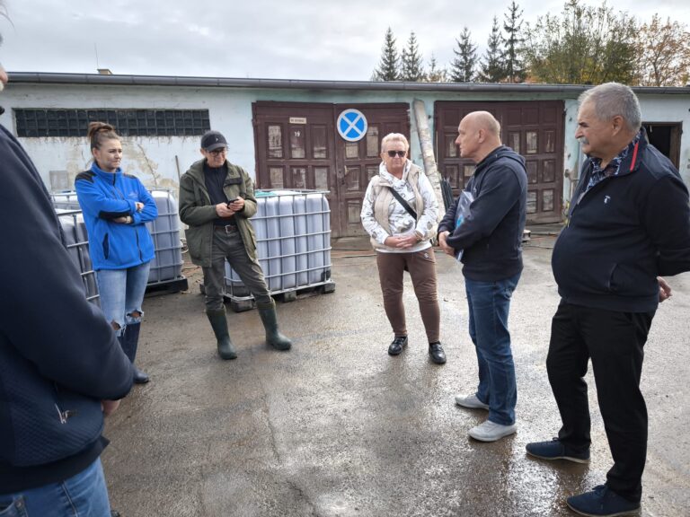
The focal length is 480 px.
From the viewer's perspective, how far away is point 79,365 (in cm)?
110

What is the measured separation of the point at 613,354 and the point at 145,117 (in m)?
9.14

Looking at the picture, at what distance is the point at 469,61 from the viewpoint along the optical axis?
38.7 metres

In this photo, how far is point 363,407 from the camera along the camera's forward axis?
11.0 feet

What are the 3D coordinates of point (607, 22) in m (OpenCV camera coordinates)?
(11.62, -10.43, 21.27)

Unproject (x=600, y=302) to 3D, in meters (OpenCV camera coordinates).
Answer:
(1.16, 0.20, 2.17)

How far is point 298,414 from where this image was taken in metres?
3.30

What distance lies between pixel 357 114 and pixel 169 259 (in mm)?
5742

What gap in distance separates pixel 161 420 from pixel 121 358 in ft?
7.60

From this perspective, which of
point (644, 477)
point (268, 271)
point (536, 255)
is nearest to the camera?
point (644, 477)

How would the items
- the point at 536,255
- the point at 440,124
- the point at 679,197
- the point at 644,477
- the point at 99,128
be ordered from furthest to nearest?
the point at 440,124 → the point at 536,255 → the point at 99,128 → the point at 644,477 → the point at 679,197

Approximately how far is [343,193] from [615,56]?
58.0ft

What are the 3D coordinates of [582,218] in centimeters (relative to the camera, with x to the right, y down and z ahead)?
(110, -19, 223)

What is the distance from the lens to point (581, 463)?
104 inches

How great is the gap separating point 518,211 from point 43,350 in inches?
96.2

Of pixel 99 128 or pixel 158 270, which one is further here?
pixel 158 270

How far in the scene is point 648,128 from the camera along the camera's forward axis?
13.3 meters

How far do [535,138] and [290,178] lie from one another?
6136 millimetres

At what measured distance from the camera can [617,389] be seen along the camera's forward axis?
2162 millimetres

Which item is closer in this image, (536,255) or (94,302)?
(94,302)

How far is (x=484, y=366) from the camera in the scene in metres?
3.24

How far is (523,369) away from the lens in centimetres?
389
